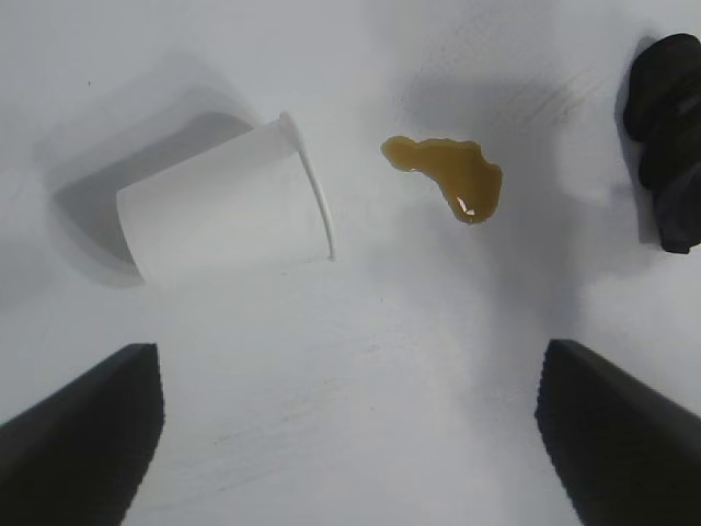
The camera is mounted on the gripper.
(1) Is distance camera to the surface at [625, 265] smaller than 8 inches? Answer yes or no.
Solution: No
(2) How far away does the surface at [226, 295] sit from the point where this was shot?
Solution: 10.9 inches
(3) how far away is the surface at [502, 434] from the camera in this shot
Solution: 13.1 inches
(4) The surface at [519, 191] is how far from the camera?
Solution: 12.7 inches
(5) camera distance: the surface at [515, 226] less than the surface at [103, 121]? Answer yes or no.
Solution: No
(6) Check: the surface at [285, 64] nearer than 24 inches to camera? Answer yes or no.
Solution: Yes
